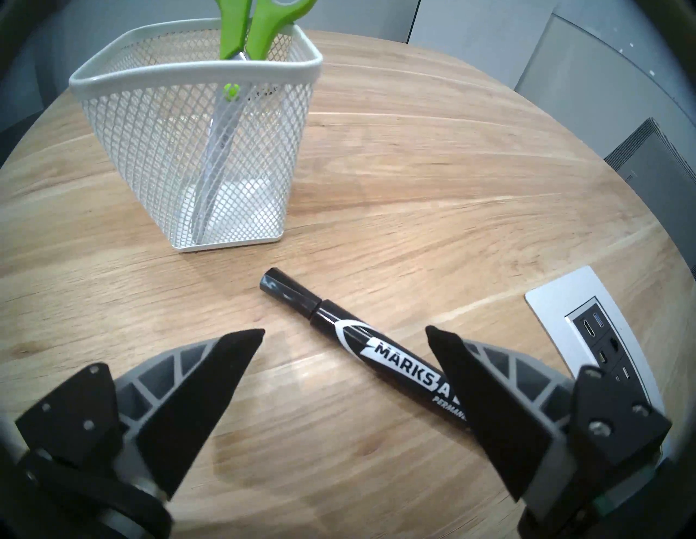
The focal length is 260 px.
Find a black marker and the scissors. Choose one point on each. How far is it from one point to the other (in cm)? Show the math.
Black marker: at (366, 343), depth ≈ 12.9 cm
Scissors: at (245, 43), depth ≈ 12.6 cm
Offset in the image plane ≈ 17.2 cm
Depth offset = 12.9 − 12.6 = 0.3 cm
Total distance = √(offset in the image plane² + depth offset²) = √(17.2² + 0.3²) = 17.2 cm
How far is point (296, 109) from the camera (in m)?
0.10
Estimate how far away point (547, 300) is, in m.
0.19
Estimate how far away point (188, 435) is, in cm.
6.5
